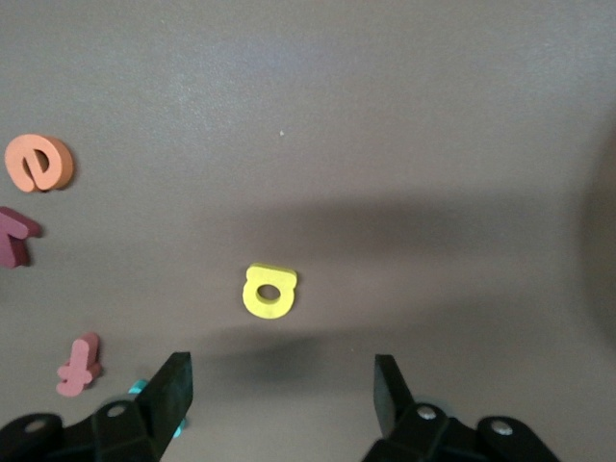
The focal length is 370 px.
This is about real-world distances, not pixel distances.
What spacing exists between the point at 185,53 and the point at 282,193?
3.02 inches

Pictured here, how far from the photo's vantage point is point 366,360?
0.194 metres

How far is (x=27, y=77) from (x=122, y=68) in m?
0.044

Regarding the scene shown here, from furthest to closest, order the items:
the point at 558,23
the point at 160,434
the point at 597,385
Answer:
the point at 597,385, the point at 558,23, the point at 160,434

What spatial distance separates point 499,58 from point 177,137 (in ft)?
0.494

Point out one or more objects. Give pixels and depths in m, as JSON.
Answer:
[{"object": "yellow letter", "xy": [269, 291], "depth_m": 0.186}]

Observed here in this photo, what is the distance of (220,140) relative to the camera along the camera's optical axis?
6.83 inches

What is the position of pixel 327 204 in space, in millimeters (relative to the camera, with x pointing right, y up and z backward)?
(8, 13, -178)

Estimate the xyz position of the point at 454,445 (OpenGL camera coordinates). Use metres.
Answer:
(0.040, -0.058, -0.101)

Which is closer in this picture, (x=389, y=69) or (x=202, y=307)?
(x=389, y=69)

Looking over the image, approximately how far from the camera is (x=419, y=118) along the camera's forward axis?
171 mm

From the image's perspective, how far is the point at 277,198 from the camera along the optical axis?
7.02 inches

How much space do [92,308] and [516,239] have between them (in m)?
0.215

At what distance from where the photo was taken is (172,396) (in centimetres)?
13.1

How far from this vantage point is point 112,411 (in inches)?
4.26

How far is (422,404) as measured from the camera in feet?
0.367

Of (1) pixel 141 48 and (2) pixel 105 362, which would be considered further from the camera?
(2) pixel 105 362

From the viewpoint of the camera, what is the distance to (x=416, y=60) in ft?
0.544
